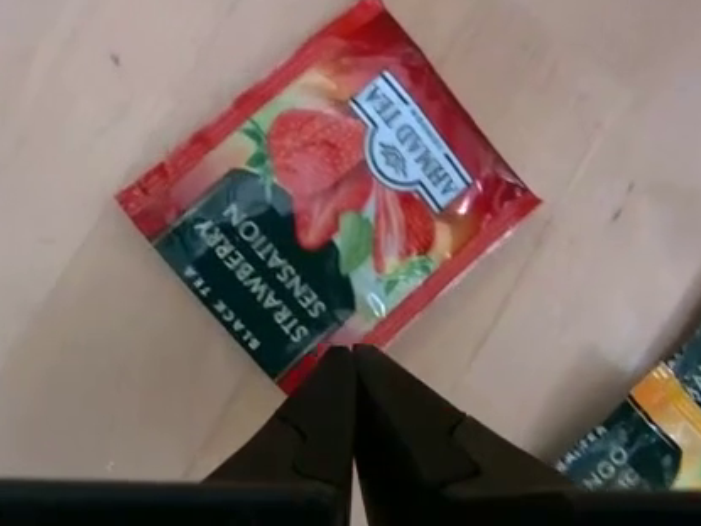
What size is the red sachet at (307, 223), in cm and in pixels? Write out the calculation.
Physical size ≈ 7.2 cm
Edges: (206, 306), (458, 101)
Size in pixels = √((458 - 206)² + (306 - 101)²) = 325 px
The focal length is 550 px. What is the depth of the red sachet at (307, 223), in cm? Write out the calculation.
Depth = focal length × physical size / size in pixels = 550 × 7.2 / 325 = 12.2 cm
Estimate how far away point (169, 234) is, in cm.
11.2
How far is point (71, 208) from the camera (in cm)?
11.3
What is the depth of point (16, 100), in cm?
11.0
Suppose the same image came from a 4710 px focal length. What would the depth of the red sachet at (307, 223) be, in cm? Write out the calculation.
Depth = focal length × physical size / size in pixels = 4710 × 7.2 / 325 = 104.3 cm
